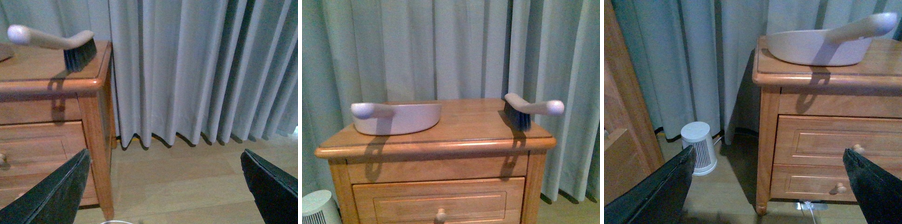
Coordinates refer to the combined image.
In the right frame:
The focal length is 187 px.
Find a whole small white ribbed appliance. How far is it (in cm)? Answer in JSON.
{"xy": [699, 148], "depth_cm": 71.7}
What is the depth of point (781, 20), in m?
0.60
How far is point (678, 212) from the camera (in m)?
0.09
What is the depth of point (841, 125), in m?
0.39
